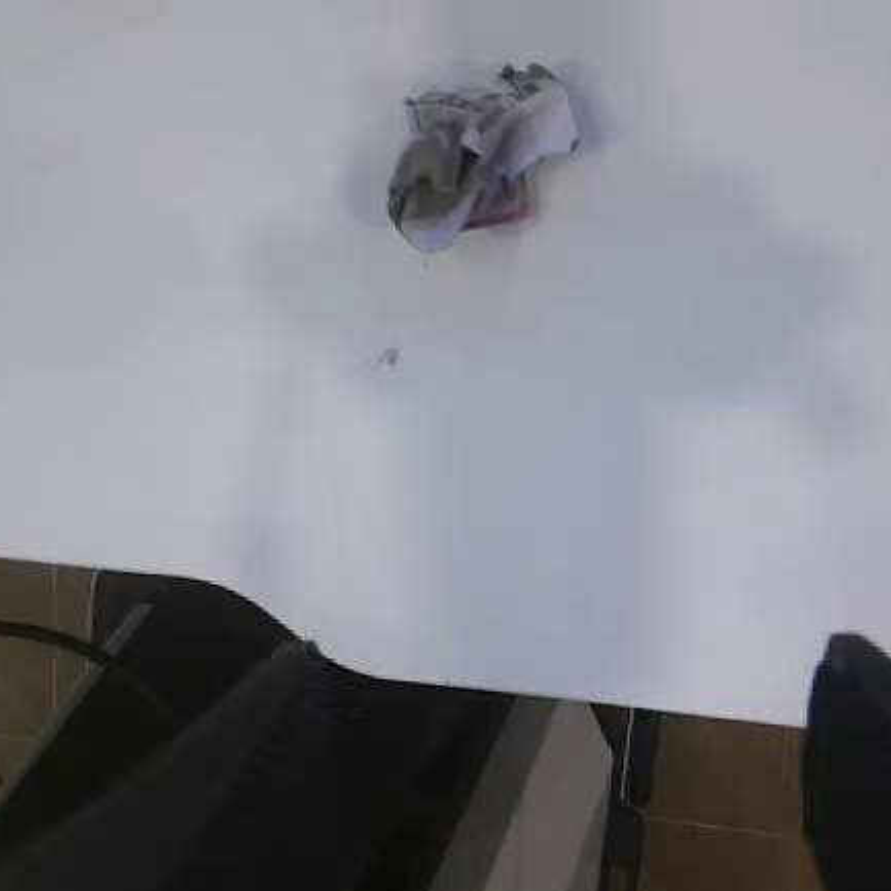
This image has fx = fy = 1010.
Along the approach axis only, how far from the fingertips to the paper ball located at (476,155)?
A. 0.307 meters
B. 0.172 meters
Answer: B.
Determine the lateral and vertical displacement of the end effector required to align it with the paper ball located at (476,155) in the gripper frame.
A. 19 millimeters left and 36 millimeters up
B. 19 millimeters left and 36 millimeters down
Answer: A.
